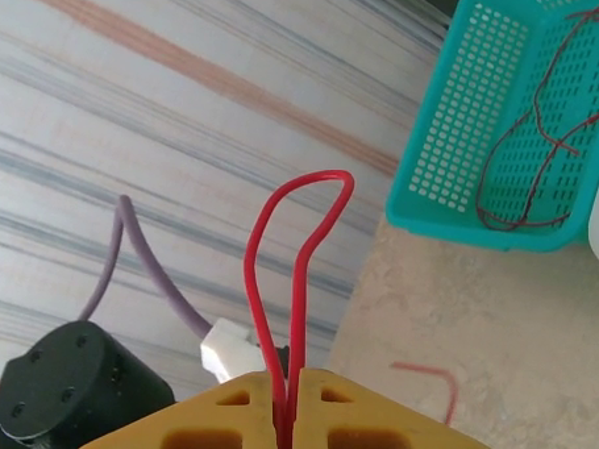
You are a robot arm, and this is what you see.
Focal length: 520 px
Of the two, point (274,266) and point (53,320), the farther is point (274,266).
From the camera, point (219,290) is more distant than point (65,447) by 58.7 centimetres.
The camera's distance to point (461,177) comes out to 63.8 centimetres.
